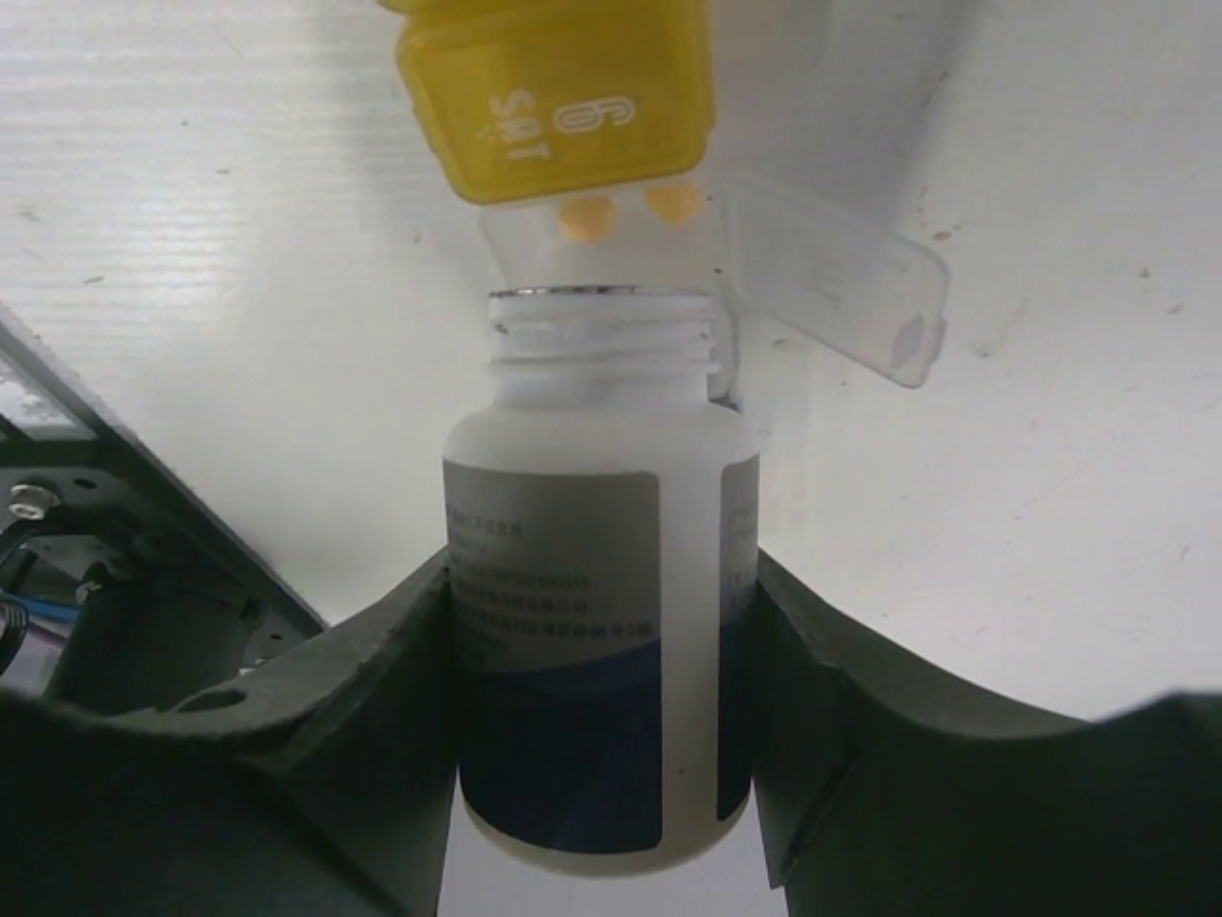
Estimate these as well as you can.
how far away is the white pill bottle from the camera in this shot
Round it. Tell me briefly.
Roughly 4 in.
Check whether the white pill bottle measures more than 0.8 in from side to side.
Yes.
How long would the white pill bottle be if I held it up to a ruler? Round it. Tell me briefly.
Roughly 3 in.
